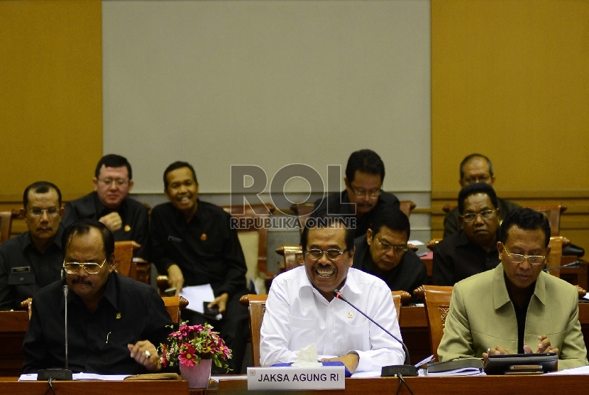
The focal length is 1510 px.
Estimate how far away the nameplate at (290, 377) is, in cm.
428.9
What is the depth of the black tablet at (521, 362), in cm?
453.5
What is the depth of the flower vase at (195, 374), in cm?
445.3
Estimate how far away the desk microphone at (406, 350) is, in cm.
445.3
